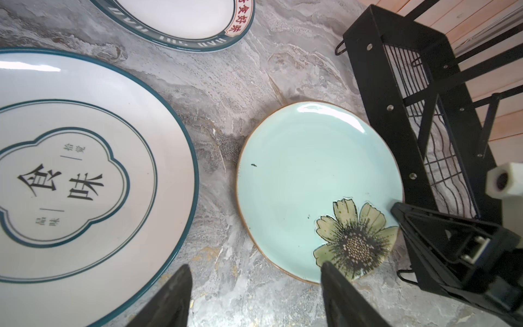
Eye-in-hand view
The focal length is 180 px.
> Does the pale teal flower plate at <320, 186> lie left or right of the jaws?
That's right.
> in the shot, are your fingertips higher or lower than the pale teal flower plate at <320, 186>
The fingertips are lower in the shot.
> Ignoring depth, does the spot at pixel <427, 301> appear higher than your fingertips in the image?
No.
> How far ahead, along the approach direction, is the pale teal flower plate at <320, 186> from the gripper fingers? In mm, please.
I'd say 135 millimetres.
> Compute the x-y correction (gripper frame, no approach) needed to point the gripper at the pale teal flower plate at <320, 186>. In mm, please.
You'd move 83 millimetres right and 35 millimetres down.
